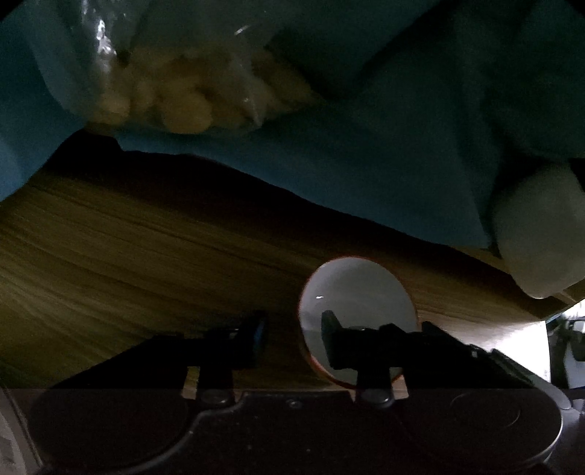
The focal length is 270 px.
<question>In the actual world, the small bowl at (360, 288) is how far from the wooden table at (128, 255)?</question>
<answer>158 millimetres</answer>
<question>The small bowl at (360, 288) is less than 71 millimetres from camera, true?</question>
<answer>no</answer>
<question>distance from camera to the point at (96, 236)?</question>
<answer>162 millimetres</answer>
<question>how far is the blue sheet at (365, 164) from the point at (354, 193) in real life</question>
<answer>24 millimetres</answer>
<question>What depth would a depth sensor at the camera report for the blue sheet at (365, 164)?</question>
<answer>161 millimetres</answer>
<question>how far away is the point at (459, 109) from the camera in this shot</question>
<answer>140 millimetres</answer>
